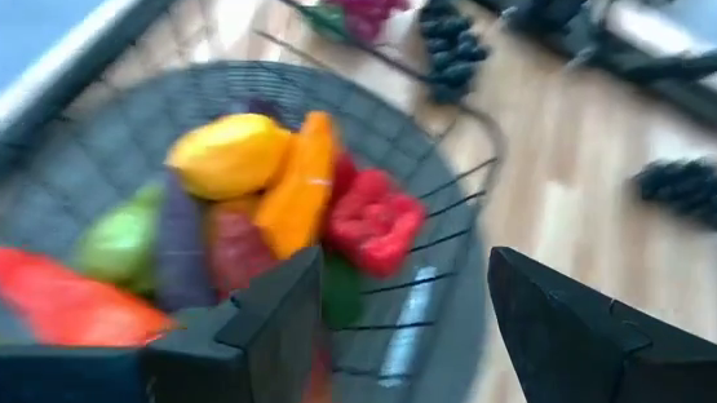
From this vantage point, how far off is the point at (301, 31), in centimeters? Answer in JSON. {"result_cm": 41.6}
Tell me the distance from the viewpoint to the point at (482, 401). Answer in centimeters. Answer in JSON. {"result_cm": 31.9}
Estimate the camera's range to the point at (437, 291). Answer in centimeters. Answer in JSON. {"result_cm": 34.4}
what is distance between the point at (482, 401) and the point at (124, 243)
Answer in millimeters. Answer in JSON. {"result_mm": 273}
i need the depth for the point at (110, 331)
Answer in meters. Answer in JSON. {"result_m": 0.176}
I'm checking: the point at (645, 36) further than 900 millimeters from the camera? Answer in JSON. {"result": false}
